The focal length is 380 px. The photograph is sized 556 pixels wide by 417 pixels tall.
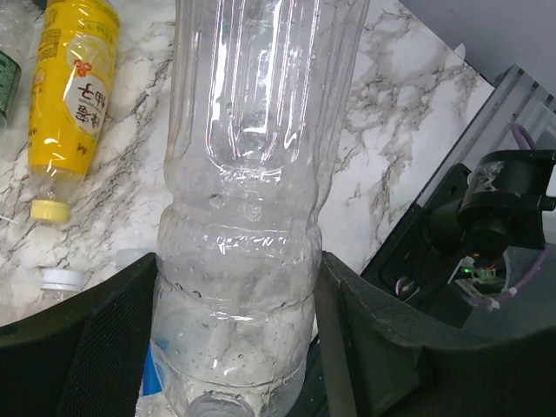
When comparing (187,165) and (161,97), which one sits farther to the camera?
(161,97)

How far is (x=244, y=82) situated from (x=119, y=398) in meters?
0.097

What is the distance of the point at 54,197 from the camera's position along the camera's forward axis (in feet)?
1.102

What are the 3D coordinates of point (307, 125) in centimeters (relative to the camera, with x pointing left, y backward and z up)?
(-0.9, -12.3, 2.7)

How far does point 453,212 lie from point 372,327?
37.5 centimetres

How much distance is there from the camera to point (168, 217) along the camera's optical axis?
0.419 ft

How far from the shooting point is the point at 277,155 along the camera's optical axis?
122 millimetres

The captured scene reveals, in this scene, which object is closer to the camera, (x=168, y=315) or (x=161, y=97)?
(x=168, y=315)

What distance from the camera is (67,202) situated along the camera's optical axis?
34.4 cm

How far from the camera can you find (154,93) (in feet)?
1.346

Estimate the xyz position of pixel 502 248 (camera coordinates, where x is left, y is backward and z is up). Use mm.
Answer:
(-199, -345, -35)

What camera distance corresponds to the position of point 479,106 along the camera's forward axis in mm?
550

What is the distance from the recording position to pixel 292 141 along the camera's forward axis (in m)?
0.122

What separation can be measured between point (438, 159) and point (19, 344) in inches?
20.30

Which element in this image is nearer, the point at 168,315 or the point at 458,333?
the point at 458,333

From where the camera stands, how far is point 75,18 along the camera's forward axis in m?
0.332

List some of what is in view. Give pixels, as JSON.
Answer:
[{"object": "clear bottle", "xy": [243, 174]}]

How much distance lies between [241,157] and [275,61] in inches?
1.22
